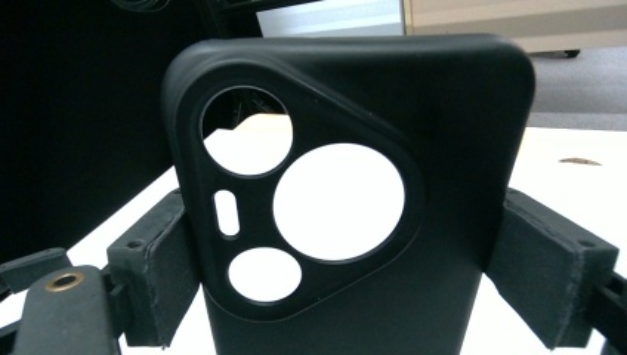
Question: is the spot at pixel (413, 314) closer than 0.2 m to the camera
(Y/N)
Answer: Y.

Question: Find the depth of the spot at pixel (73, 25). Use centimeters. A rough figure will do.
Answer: The camera is 109 cm from the spot at pixel (73, 25).

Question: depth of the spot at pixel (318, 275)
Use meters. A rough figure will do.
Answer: Roughly 0.08 m from the viewpoint.

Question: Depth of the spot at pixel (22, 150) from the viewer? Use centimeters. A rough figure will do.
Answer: The camera is 101 cm from the spot at pixel (22, 150).

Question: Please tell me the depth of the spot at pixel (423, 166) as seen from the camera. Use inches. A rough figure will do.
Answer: 3 in, roughly.

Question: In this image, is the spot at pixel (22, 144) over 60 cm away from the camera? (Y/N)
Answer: Y.

